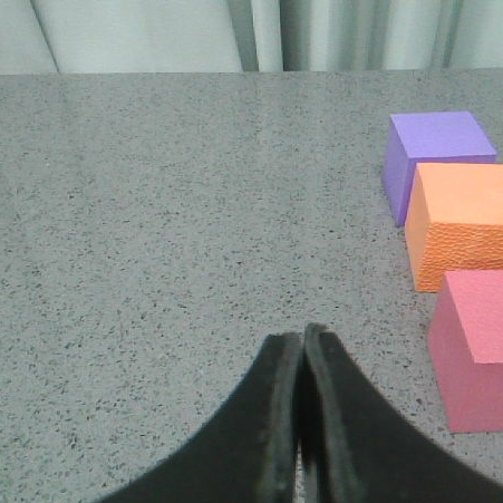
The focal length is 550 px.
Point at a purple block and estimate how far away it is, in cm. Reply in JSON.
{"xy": [441, 136], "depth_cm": 38.7}
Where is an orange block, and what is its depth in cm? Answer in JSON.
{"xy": [468, 222], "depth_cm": 31.5}
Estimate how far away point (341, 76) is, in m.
0.60
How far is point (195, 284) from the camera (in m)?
0.36
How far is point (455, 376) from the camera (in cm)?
27.0
